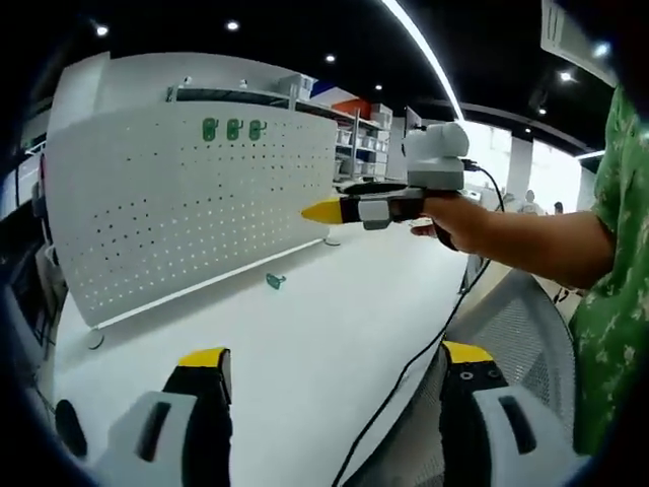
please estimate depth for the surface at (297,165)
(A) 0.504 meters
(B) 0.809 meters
A
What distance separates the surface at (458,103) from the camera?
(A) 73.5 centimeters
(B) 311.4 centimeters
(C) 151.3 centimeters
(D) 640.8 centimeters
B
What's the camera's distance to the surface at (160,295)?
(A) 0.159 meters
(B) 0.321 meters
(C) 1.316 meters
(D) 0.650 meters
B
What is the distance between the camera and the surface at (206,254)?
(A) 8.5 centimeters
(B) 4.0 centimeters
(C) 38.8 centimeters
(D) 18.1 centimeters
C
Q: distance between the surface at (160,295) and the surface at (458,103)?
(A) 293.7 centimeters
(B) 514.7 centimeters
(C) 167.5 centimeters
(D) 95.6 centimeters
B
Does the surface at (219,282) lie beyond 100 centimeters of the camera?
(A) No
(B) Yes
A
